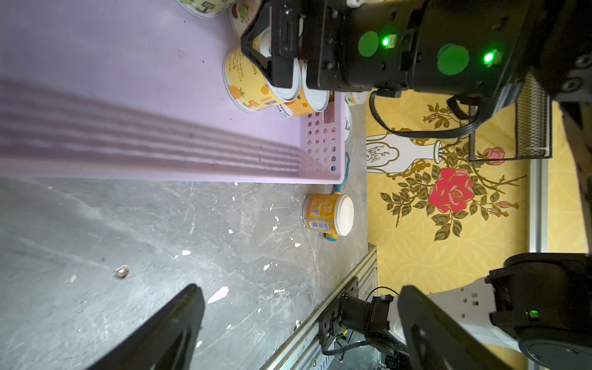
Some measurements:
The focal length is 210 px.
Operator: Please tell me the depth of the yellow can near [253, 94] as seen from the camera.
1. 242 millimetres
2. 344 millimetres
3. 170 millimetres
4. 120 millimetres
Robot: 1.
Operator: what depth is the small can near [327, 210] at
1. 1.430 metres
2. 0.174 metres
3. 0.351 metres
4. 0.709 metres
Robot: 3.
